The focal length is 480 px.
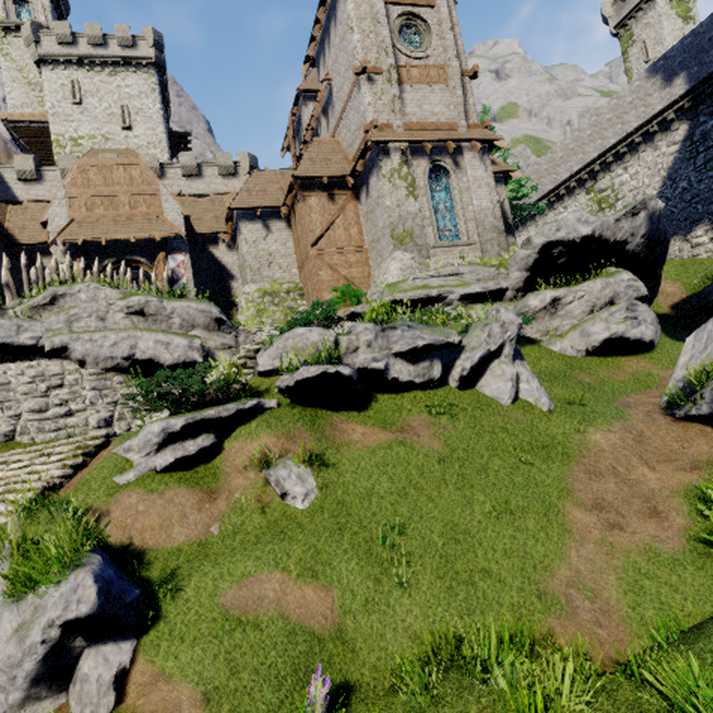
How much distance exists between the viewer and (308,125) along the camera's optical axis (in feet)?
100

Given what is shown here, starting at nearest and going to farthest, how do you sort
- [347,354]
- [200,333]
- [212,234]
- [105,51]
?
[347,354] < [200,333] < [212,234] < [105,51]

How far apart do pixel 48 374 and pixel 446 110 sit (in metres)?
21.1

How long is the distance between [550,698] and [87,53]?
2254 inches

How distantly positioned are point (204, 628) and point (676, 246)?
29.9 meters

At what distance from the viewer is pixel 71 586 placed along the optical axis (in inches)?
248

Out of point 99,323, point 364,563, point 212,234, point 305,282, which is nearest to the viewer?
point 364,563

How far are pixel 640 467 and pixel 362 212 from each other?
1869 cm

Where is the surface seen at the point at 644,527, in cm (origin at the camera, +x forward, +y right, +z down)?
(923, 554, 333)

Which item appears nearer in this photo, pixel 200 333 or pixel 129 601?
pixel 129 601

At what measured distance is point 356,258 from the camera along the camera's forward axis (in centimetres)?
2499

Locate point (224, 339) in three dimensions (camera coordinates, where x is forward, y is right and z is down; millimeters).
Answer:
(18304, -5078, -570)

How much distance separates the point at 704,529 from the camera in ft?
29.4

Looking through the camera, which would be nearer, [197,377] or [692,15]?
[197,377]

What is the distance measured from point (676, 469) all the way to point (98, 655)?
11712 mm

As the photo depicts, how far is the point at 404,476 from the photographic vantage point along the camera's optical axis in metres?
10.3

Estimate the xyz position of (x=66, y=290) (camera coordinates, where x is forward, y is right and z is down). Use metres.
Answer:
(16.17, -9.85, -2.19)

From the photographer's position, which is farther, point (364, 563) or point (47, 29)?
point (47, 29)

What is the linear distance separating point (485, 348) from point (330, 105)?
817 inches

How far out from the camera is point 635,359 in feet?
57.1

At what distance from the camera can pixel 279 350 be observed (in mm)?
12403

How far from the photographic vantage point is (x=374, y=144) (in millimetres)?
22598

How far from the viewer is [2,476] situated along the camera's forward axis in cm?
1141
